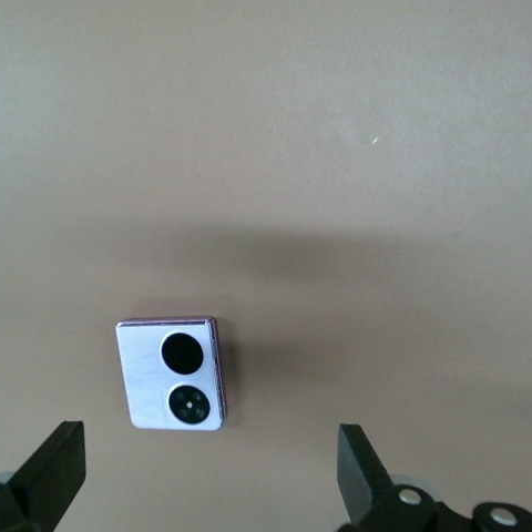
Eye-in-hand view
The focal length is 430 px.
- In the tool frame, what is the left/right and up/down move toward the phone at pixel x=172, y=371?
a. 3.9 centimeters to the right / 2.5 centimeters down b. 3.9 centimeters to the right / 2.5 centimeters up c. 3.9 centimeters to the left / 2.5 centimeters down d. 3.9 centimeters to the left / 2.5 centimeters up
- c
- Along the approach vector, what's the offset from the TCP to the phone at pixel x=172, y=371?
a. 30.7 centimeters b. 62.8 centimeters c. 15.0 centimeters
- c
